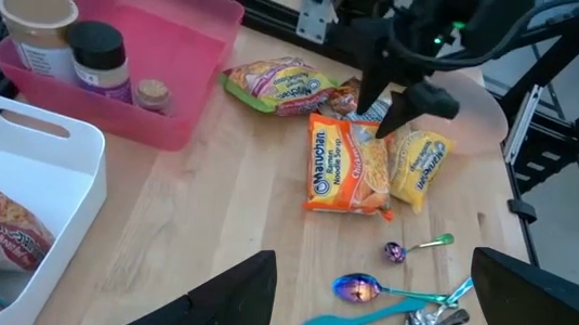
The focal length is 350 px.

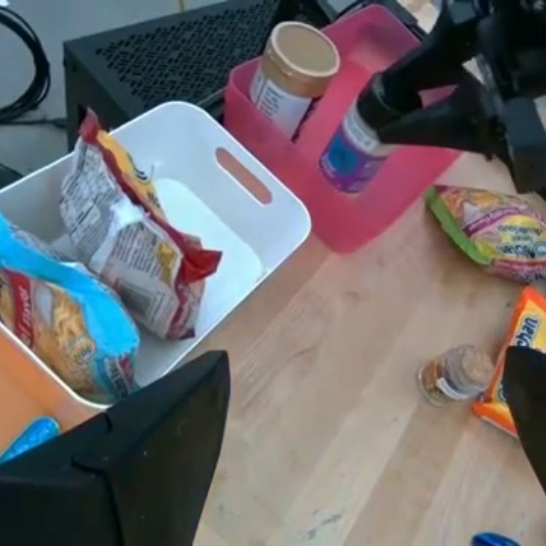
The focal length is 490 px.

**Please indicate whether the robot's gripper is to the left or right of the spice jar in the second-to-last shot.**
right

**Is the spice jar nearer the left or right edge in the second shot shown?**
right

